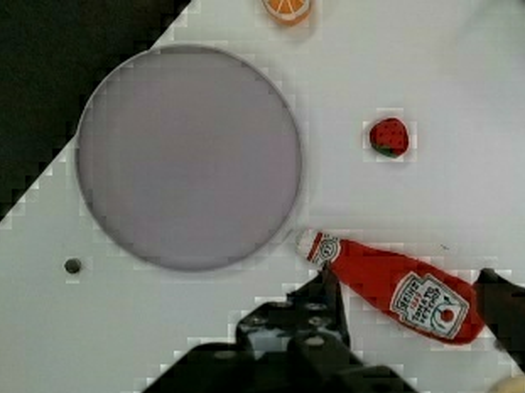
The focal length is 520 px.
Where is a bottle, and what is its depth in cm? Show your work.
Position in the image: (395, 287)
Edge pixels: (378, 308), (403, 254)
Size in the image = sqrt((403 - 378)^2 + (308 - 254)^2) = 60 px
Actual size: about 6.3 cm
Depth = focal length * actual size / size in the image = 520 * 6.3 / 60 = 54.6 cm
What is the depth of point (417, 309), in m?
0.547
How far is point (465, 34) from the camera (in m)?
0.588
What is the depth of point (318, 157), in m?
0.583
